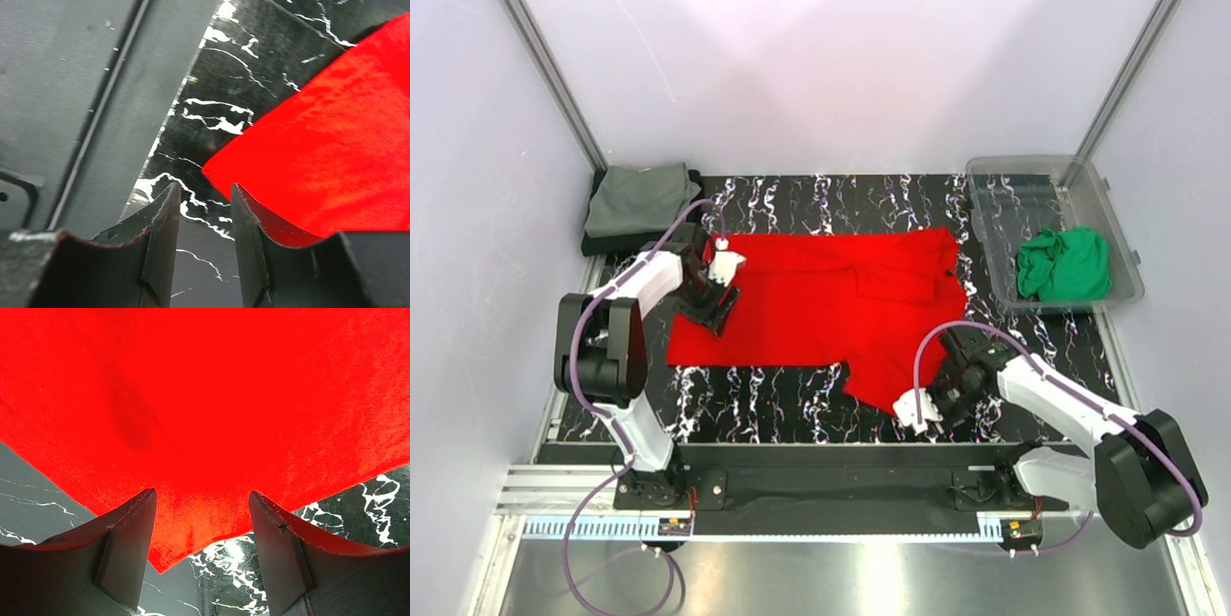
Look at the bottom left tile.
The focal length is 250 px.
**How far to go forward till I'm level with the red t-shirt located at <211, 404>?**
0.037 metres.

